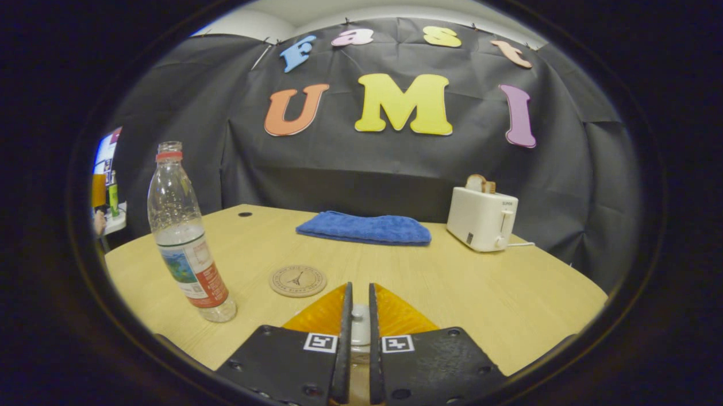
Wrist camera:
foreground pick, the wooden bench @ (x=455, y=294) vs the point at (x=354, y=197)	wooden bench @ (x=455, y=294)
